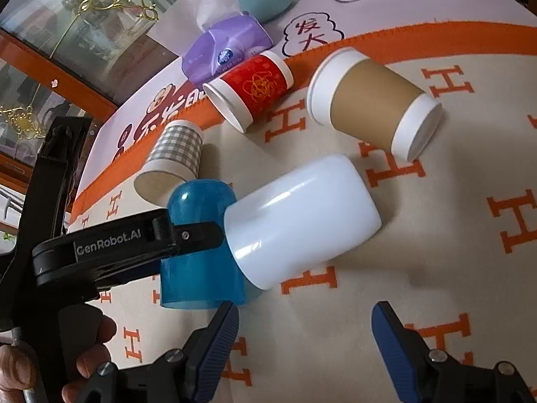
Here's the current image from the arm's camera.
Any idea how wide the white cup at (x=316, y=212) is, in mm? 61
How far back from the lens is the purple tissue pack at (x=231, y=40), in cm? 26.9
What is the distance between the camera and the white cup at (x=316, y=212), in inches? 5.8
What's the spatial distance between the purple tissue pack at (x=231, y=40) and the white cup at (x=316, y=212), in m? 0.317
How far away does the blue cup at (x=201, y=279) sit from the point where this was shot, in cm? 16.9
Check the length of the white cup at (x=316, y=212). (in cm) 9.1
